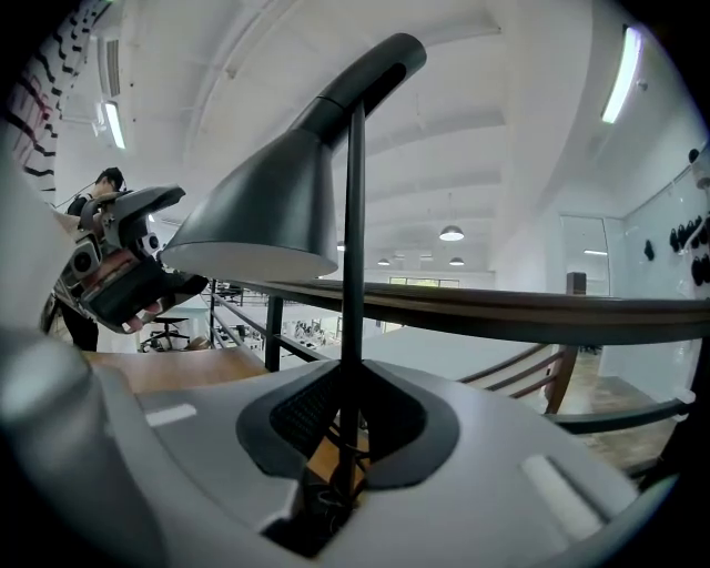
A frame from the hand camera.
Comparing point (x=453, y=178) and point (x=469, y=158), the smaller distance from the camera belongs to point (x=469, y=158).
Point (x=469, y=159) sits 2.52 m from the camera.
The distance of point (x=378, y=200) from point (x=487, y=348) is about 4.43 m.
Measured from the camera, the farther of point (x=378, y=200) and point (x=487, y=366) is point (x=378, y=200).
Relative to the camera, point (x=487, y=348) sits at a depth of 1.26 m.
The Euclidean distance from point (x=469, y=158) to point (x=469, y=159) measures 0.03 m.
